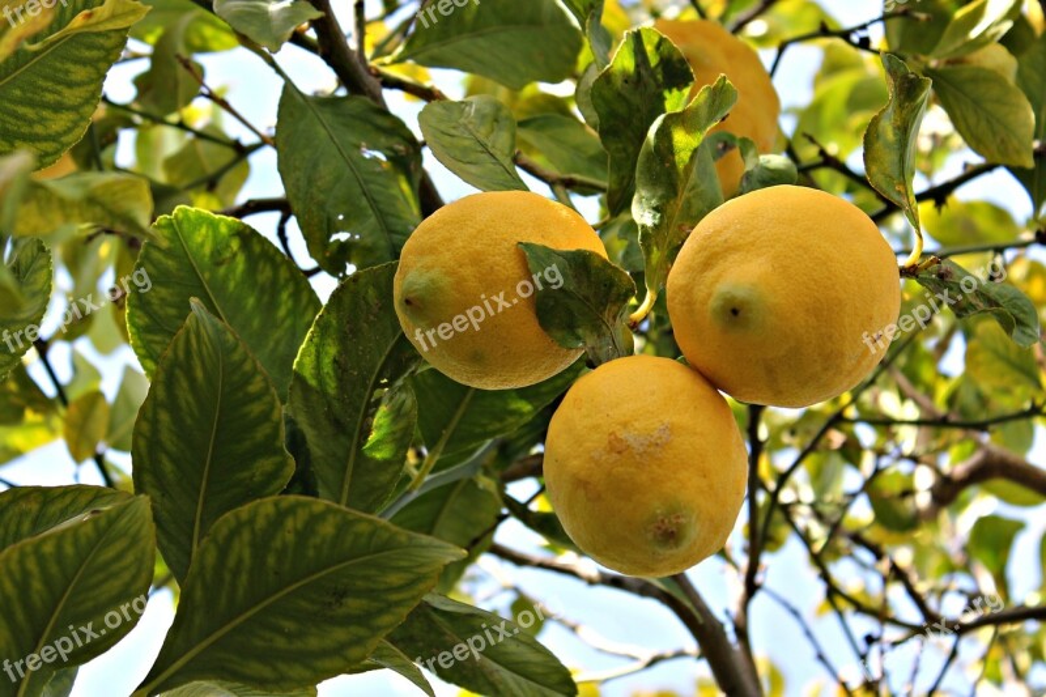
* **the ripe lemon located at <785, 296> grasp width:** 6.7 centimetres
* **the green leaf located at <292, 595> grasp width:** 5.6 centimetres
